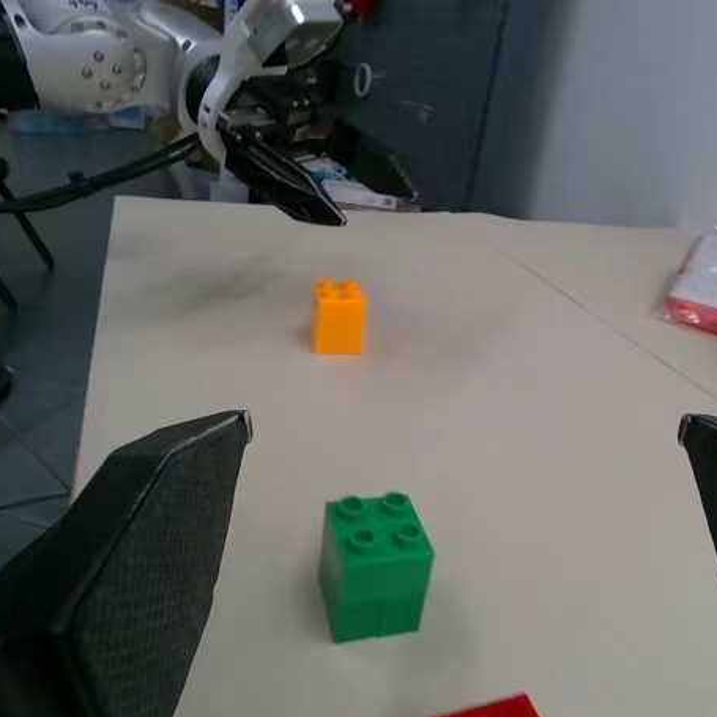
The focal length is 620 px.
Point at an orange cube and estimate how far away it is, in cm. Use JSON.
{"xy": [341, 315], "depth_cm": 37.8}
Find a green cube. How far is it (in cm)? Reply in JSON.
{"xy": [377, 566], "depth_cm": 19.5}
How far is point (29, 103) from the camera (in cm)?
32.8
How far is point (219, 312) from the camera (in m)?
0.419
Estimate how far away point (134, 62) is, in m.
0.339
